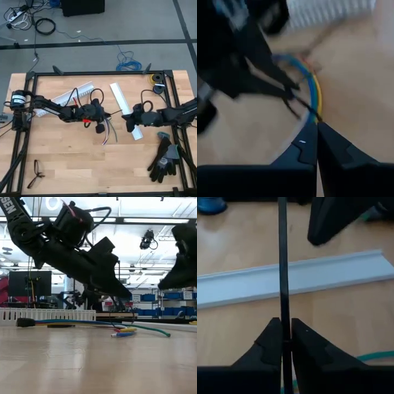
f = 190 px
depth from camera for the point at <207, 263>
27 cm.
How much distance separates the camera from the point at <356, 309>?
22 cm.
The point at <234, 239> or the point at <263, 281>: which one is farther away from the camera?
The point at <234, 239>.
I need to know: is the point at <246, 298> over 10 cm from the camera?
Yes.
